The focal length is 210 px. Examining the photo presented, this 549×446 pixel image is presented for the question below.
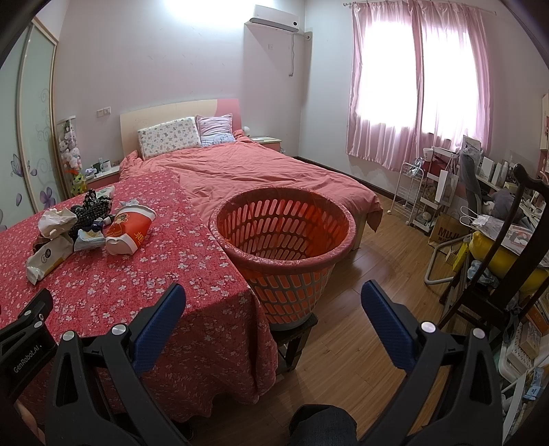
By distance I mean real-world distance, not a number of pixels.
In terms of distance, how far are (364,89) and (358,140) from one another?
2.215 ft

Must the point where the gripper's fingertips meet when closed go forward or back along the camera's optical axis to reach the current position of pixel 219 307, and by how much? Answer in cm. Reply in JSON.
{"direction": "forward", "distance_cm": 8.2}

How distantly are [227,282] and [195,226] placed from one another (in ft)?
0.45

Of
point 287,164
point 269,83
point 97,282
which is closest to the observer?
point 97,282

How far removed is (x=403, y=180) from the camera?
2052 millimetres

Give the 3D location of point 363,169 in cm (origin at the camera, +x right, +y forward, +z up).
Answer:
(114.3, 250.2, 70.5)

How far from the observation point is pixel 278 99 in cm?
269.0

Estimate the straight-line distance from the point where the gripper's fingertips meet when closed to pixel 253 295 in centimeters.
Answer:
11.6

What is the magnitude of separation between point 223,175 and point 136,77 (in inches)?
68.76

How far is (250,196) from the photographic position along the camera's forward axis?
0.48 m

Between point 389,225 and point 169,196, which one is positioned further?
point 389,225

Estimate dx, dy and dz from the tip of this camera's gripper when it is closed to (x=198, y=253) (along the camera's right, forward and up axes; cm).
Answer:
(-10.5, 14.6, -0.4)

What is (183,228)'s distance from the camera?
0.33 m

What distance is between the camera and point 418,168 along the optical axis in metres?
1.56

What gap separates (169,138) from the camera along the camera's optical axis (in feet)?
6.13

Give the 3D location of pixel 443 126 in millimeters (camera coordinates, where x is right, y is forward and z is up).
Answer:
(1668, 1423, 965)

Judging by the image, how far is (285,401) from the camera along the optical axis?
0.60 metres

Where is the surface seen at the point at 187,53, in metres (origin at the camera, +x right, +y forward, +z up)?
(-1.009, 1.695, 1.972)

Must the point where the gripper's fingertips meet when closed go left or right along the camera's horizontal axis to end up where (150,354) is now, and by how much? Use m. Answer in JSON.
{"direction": "left", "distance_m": 0.052}

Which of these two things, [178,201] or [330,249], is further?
[330,249]

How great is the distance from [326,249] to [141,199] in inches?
17.68

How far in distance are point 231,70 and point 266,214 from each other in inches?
99.93

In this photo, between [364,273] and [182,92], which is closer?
[364,273]

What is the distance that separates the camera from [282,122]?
9.618 ft

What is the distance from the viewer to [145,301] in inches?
7.65

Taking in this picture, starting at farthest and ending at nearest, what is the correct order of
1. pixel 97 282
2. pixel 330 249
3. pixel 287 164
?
pixel 287 164 → pixel 330 249 → pixel 97 282

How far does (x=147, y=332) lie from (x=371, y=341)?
106.0 centimetres
